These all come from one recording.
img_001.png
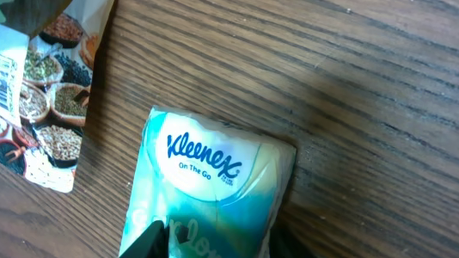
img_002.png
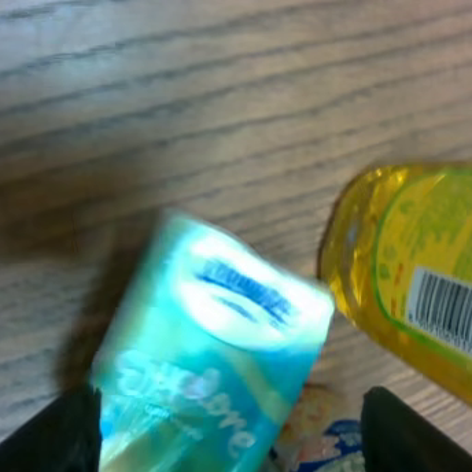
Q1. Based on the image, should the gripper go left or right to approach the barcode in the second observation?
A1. Right.

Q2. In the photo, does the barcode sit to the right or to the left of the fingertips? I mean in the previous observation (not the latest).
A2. Left.

